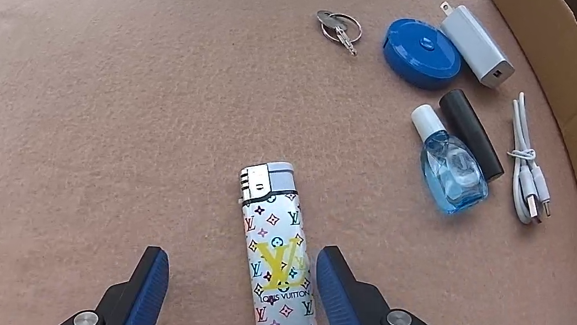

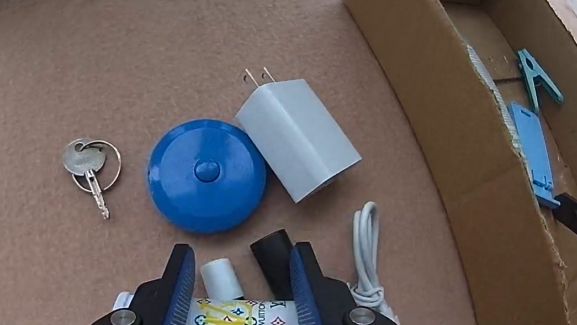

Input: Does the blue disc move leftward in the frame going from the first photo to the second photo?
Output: yes
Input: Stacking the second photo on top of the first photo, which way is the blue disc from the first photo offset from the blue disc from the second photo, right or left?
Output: right
